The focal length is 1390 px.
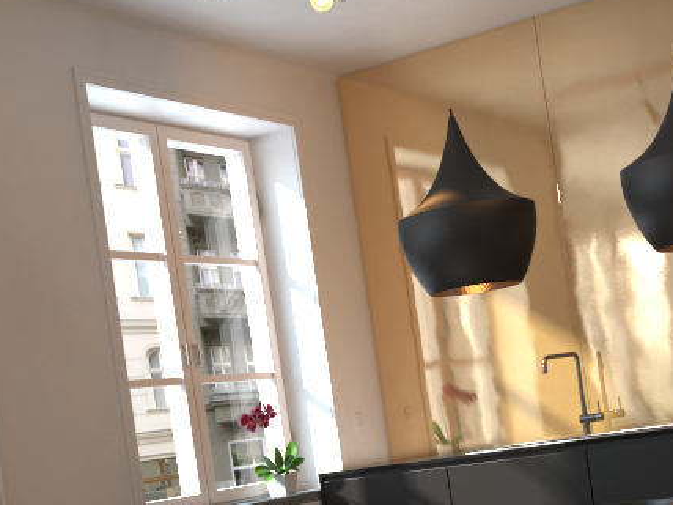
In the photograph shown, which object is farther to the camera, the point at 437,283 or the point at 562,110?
the point at 562,110

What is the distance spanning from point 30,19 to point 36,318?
43.6 inches

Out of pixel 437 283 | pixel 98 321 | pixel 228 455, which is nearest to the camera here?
pixel 437 283

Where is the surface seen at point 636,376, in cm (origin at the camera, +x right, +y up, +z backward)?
(132, -55, -614)

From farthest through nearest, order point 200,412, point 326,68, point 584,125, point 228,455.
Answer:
point 228,455 → point 326,68 → point 584,125 → point 200,412

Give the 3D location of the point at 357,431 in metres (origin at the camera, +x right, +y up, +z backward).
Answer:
(0.10, -0.85, -6.56)

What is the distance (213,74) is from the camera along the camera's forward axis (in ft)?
20.1

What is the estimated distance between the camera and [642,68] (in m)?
6.21

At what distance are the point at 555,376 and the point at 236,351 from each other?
4734cm

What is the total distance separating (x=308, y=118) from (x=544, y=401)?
5.70 feet

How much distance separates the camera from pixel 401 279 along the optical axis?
6780 millimetres

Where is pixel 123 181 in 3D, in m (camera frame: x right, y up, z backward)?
(-7.91, 2.57, -52.31)

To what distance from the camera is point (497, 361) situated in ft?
21.3

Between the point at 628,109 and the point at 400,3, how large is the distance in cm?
111

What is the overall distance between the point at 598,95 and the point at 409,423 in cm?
176

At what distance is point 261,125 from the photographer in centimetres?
645

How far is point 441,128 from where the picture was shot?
22.0 feet

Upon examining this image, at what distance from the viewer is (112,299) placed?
17.1 feet

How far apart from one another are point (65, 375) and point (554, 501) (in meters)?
2.04

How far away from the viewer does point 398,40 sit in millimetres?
6534

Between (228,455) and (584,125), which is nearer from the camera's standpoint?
(584,125)

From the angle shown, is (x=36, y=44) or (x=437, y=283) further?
(x=36, y=44)

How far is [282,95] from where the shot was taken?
258 inches
